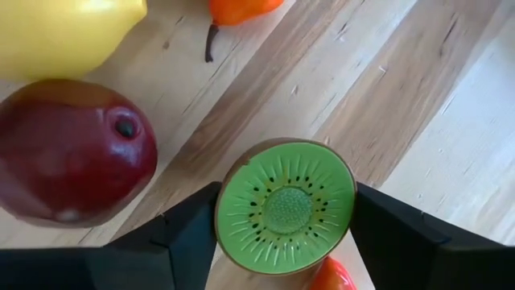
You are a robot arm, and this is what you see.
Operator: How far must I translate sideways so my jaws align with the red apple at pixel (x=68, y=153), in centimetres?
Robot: Left by 6.2 centimetres.
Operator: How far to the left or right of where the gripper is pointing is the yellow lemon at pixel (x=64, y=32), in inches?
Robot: Left by 2.6 inches.
